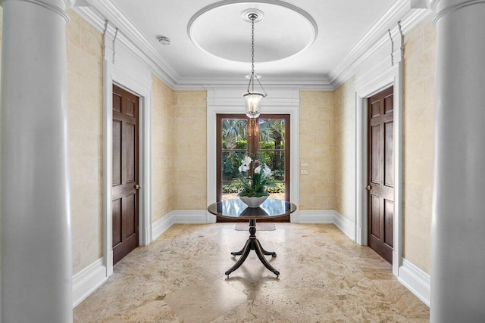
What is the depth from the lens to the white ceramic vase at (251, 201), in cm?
296.1
